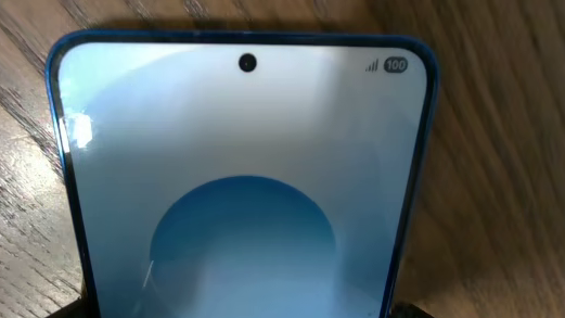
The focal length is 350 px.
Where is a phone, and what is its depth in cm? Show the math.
Pixel: (242, 136)
Opposite edges: (71, 210), (409, 213)
Span in the image = sqrt((409 - 71)^2 + (213 - 210)^2) = 338 px
Real span ≈ 7.8 cm
Distance = focal length * real span / span in the image = 350 * 7.8 / 338 = 8.1 cm
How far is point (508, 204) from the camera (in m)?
0.094
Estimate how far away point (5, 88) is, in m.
0.072
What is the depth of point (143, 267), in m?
0.084
